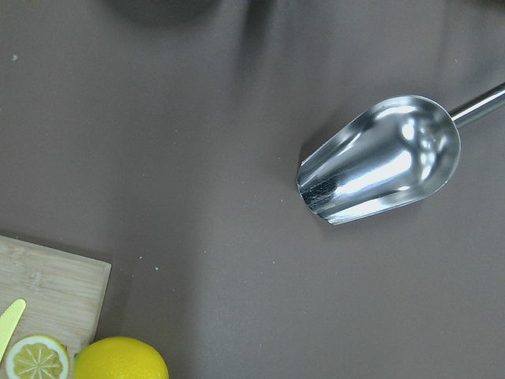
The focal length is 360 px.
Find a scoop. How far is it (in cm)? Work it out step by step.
Location: (379, 163)
Opposite edges: (388, 98), (422, 198)
Size in pixels = sqrt((422 - 388)^2 + (198 - 98)^2) = 106 px
Physical size: about 9.9 cm
Distance = focal length * physical size / size in pixels = 360 * 9.9 / 106 = 33.6 cm
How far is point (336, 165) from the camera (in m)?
0.35
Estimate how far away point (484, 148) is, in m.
0.37
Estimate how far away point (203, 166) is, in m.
0.36
